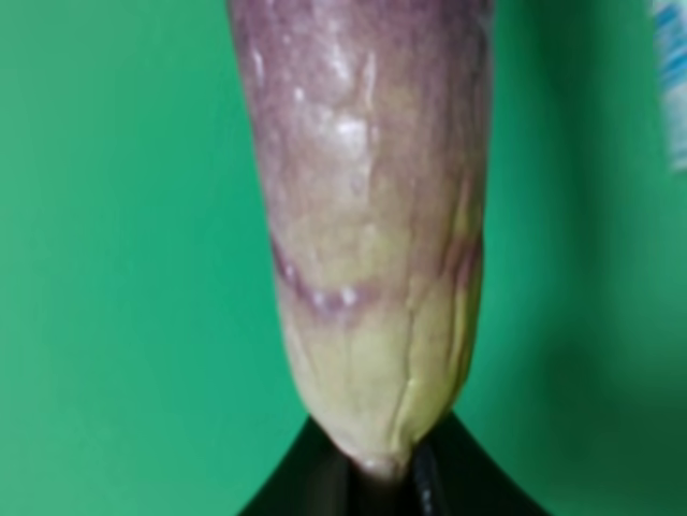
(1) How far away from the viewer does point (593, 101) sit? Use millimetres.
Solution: 210 millimetres or so.
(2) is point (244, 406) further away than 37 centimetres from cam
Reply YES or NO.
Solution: NO.
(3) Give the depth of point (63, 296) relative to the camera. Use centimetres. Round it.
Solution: About 24 centimetres from the camera.
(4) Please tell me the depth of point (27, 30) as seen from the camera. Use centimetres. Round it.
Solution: I'd say 23 centimetres.
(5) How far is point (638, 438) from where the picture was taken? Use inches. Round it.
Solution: Somewhere near 8 inches.
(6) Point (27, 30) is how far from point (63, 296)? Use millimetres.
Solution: That's roughly 95 millimetres.
